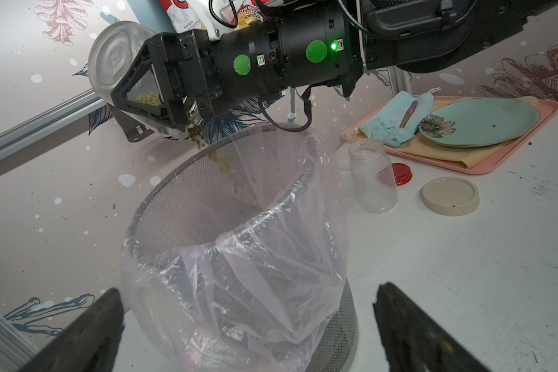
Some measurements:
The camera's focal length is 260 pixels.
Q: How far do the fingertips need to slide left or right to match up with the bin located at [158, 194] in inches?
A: Left by 4.7 inches
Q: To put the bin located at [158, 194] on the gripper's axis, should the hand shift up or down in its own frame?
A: Down
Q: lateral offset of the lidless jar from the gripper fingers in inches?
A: Left by 5.0 inches
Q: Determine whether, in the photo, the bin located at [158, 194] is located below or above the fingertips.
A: Above
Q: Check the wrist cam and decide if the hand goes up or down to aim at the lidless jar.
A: Up
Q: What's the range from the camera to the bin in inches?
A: ~14.1 inches
